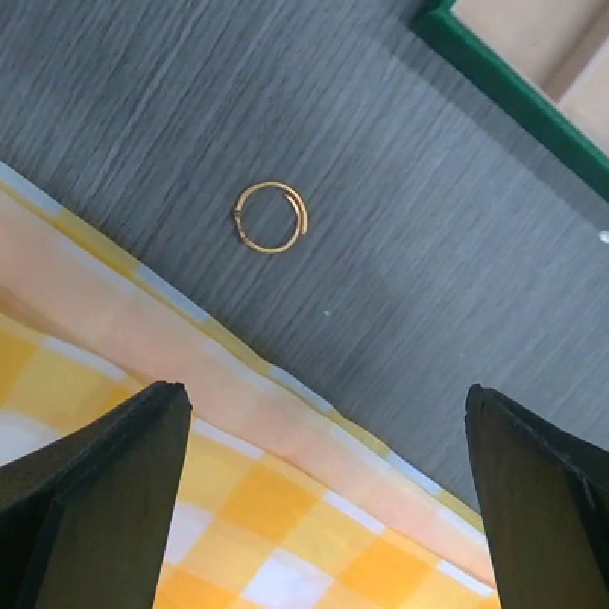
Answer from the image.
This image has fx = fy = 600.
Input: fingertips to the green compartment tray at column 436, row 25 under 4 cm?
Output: no
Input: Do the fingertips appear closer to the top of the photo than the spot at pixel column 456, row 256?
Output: no
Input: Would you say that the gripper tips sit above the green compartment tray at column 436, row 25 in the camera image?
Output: no
